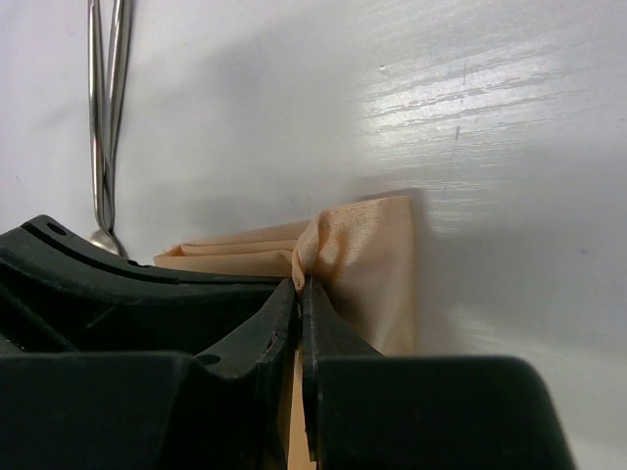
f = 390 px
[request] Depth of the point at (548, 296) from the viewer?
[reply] around 12.1 centimetres
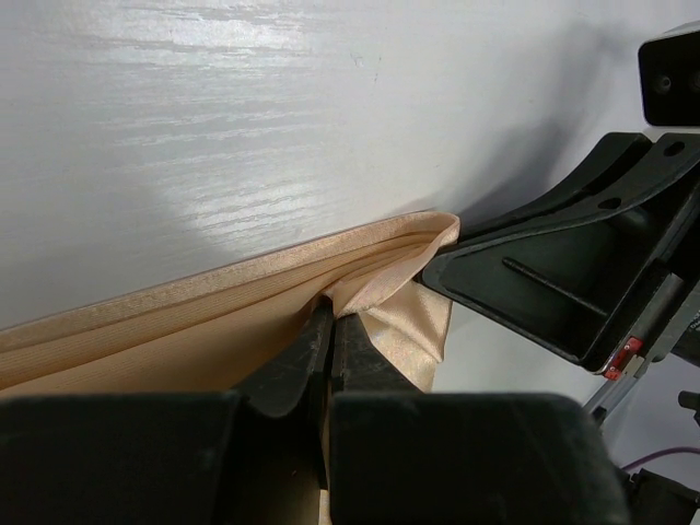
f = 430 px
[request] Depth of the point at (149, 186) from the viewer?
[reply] around 10.2 centimetres
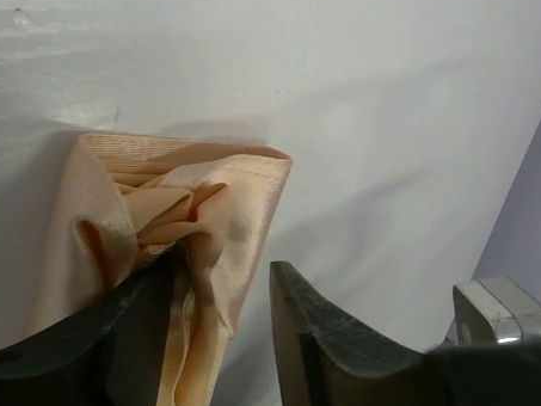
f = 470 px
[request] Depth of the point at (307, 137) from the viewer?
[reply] around 19.4 centimetres
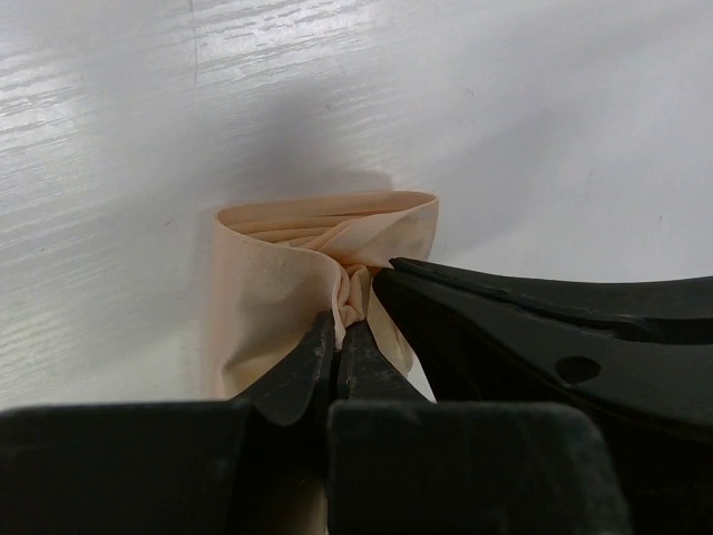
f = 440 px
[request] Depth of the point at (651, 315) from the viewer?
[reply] around 9.2 centimetres
